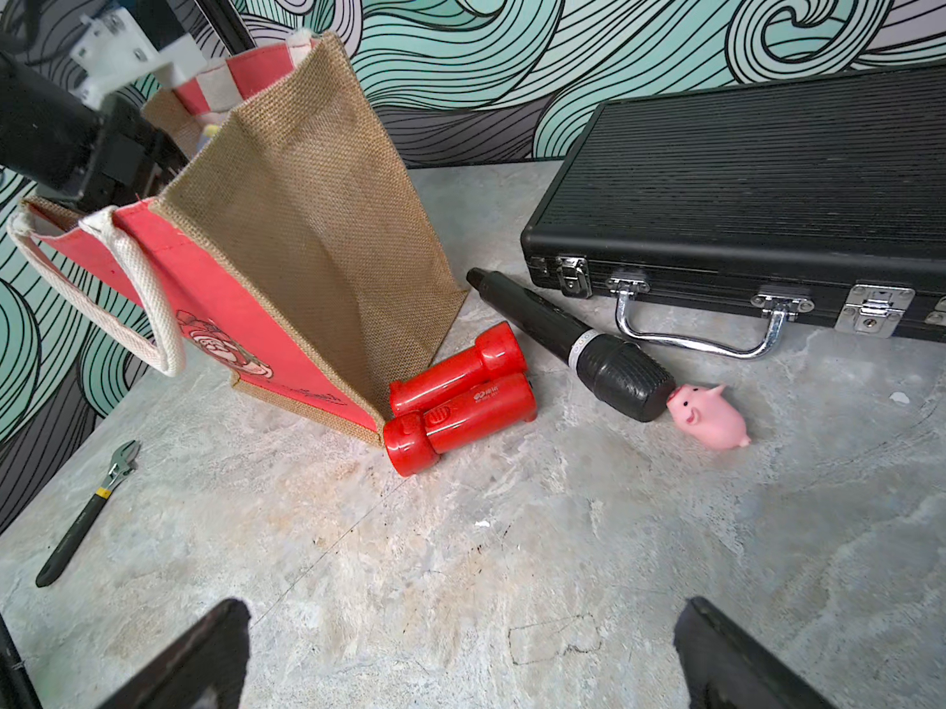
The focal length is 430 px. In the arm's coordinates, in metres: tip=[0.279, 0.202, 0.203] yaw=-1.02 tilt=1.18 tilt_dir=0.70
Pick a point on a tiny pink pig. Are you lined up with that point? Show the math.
Tiny pink pig: pixel (707, 418)
Going straight down, the gripper lands at: (577, 707)
Gap right in the picture ≈ 0.108 m
Gap up in the picture ≈ 0.133 m
Picture right, in the arm's axes = (cos(yaw), sin(yaw)) = (cos(-1.02), sin(-1.02)) = (0.523, -0.852)
Picture up, in the arm's axes = (-sin(yaw), cos(yaw)) = (0.852, 0.523)
Move = gap right · picture right + gap up · picture up = 0.108 · (0.523, -0.852) + 0.133 · (0.852, 0.523) = (0.170, -0.022) m
Goal = tip + move = (0.279, 0.202) + (0.170, -0.022) = (0.449, 0.180) m
Length of the move = √(0.170² + (-0.022)²) = 0.171 m
Lined up (within 0.02 m)? 0.171 ≥ 0.02, so no
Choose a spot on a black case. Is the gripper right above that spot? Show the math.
Black case: pixel (818, 187)
Going straight down, the gripper lands at: (577, 707)
Gap right in the picture ≈ 0.218 m
Gap up in the picture ≈ 0.265 m
Picture right, in the arm's axes = (cos(yaw), sin(yaw)) = (cos(-1.02), sin(-1.02)) = (0.523, -0.852)
Picture up, in the arm's axes = (-sin(yaw), cos(yaw)) = (0.852, 0.523)
Move = gap right · picture right + gap up · picture up = 0.218 · (0.523, -0.852) + 0.265 · (0.852, 0.523) = (0.340, -0.047) m
Goal = tip + move = (0.279, 0.202) + (0.340, -0.047) = (0.619, 0.155) m
Length of the move = √(0.340² + (-0.047)²) = 0.343 m
Lined up (within 0.02 m)? 0.343 ≥ 0.02, so no
